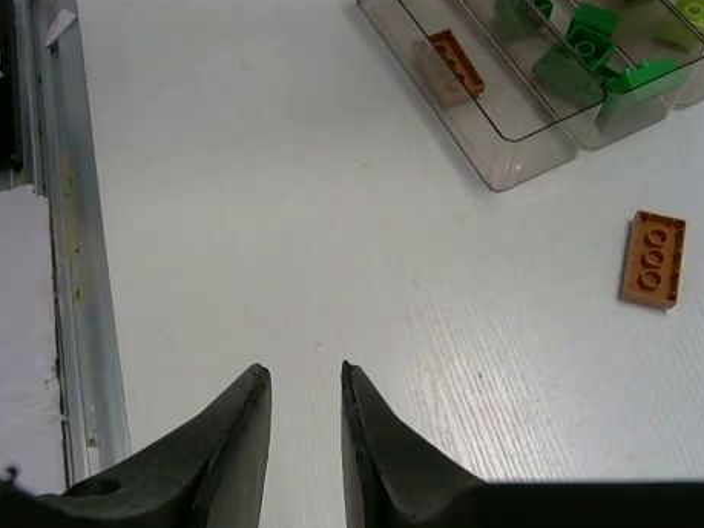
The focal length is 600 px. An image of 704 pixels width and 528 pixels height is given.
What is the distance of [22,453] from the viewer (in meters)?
0.374

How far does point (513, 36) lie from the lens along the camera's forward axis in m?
0.487

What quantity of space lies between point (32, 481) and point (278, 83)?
1.142 ft

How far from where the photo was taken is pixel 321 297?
415 millimetres

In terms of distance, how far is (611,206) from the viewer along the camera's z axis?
435 mm

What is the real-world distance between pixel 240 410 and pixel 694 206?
421 mm

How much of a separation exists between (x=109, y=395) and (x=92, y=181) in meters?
0.177

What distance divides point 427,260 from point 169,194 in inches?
7.95

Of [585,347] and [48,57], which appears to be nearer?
[585,347]

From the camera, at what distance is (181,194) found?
0.460 m

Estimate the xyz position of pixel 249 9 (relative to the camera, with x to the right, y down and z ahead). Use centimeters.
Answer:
(-9.1, -22.3, 54.3)

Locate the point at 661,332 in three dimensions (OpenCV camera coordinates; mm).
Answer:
(201, 45, 392)

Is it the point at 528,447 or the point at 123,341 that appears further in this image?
the point at 123,341

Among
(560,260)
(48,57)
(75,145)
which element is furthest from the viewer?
(48,57)

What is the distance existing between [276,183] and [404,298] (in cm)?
13.4

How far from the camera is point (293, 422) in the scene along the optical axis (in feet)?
1.238

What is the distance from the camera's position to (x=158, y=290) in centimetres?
42.4

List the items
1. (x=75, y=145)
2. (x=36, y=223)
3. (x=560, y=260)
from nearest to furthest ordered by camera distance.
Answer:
(x=560, y=260) < (x=36, y=223) < (x=75, y=145)

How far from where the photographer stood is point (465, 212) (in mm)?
439

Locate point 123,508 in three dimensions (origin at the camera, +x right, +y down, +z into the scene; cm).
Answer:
(-2.4, 2.5, 5.9)

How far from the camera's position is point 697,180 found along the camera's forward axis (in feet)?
1.447

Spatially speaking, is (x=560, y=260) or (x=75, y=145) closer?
(x=560, y=260)

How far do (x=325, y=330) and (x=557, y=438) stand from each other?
0.161m
